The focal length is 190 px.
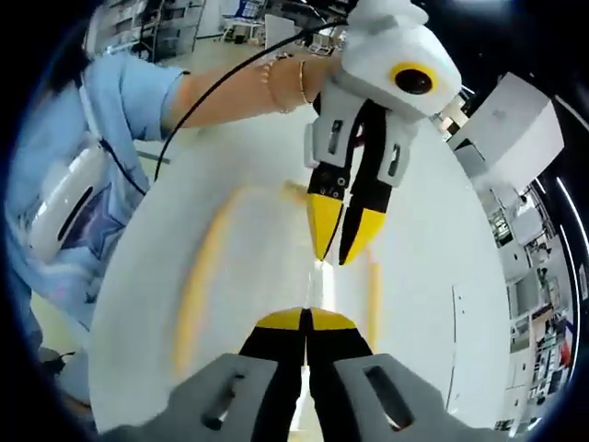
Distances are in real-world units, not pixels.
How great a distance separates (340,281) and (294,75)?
9.57 inches

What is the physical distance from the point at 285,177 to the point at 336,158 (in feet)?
0.588

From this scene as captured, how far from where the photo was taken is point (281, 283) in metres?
0.209

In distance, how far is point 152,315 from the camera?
136 mm

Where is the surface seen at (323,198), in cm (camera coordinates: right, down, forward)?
(1.2, -1.7, 12.6)

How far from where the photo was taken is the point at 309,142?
0.401ft

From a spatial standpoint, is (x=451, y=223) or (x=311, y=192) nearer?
(x=311, y=192)

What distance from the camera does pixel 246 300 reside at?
186 mm

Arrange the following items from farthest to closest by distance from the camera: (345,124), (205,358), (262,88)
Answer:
(262,88), (205,358), (345,124)

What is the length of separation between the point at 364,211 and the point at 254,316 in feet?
0.488

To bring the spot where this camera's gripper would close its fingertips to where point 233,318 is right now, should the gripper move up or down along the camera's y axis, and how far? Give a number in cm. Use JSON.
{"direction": "down", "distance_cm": 4.0}

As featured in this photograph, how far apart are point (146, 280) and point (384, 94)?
0.269 meters

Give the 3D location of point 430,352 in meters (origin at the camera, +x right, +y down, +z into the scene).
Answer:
(0.210, 0.216, 0.223)

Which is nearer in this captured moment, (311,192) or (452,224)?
(311,192)

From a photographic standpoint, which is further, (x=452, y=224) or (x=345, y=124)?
(x=452, y=224)

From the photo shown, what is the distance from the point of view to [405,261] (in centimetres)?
29.8

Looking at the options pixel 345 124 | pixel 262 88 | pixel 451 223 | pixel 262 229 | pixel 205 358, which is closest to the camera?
pixel 345 124

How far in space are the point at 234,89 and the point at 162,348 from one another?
29.1 cm

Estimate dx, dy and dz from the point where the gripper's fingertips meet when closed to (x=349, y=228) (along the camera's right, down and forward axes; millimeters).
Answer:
(22, -52, 19)

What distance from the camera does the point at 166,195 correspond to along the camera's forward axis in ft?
0.669

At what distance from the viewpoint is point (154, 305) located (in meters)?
0.142

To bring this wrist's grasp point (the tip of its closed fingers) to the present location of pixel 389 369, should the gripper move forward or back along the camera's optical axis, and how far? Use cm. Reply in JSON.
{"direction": "back", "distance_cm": 7.8}

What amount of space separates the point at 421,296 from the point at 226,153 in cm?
39.8

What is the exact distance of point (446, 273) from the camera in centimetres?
33.0

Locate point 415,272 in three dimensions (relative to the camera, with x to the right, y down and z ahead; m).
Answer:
(0.193, 0.084, 0.295)

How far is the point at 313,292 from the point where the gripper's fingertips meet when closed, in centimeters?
9.3

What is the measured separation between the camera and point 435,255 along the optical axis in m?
0.341
